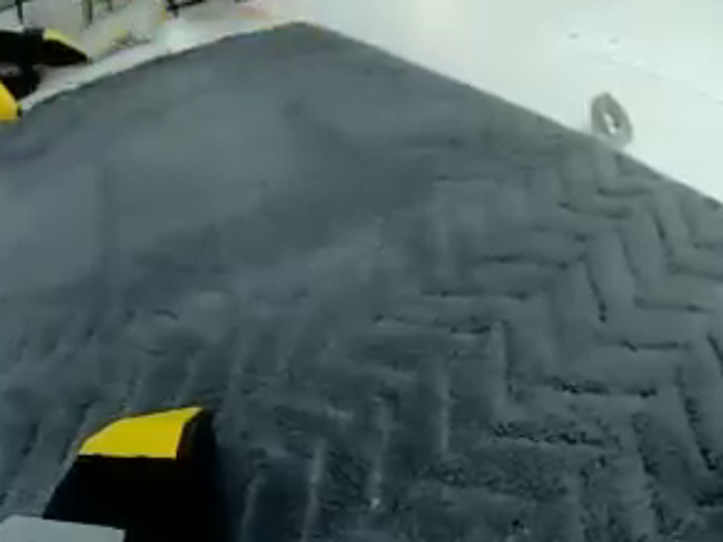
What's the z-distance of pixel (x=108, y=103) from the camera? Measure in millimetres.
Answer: 359 mm
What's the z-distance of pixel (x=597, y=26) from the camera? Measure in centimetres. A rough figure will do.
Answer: 39 cm
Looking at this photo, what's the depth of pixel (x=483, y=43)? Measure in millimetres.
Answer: 368 mm
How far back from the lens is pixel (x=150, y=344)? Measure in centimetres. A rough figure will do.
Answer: 16 cm
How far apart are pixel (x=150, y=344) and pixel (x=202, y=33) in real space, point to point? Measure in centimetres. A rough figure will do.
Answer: 47 cm
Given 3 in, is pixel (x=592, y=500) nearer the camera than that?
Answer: no
